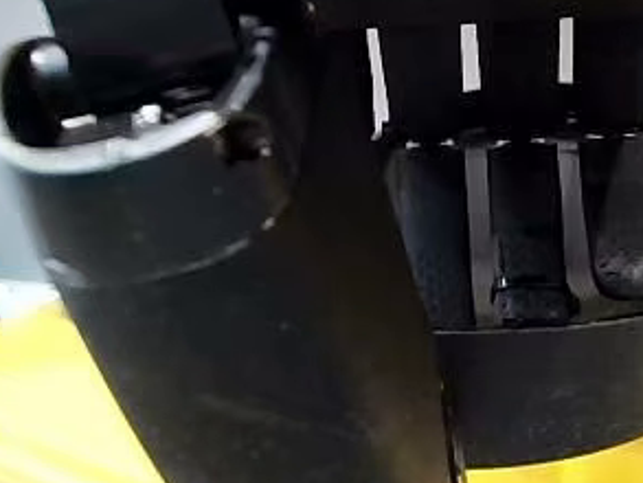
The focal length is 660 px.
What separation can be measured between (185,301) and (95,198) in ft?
0.038

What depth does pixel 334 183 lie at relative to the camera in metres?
0.062

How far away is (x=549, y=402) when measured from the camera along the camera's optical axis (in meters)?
0.090

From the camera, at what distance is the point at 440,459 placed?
8.0cm

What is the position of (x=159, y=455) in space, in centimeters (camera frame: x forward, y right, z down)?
(7.2, -1.6, 2.1)

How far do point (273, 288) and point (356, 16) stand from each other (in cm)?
2.7

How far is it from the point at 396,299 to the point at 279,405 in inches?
0.61

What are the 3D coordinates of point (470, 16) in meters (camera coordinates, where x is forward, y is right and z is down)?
(0.066, 0.015, -0.023)

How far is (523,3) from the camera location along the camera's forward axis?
6.6 centimetres

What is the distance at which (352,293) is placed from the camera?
0.065 m

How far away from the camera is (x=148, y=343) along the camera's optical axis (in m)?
0.063

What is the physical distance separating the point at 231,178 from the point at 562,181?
70mm

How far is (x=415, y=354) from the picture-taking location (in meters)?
0.073

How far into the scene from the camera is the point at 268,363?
0.064m

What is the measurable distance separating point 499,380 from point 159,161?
0.056m

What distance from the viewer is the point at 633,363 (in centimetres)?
8.7

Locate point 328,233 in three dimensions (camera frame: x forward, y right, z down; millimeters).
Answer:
(62, 1, -1)
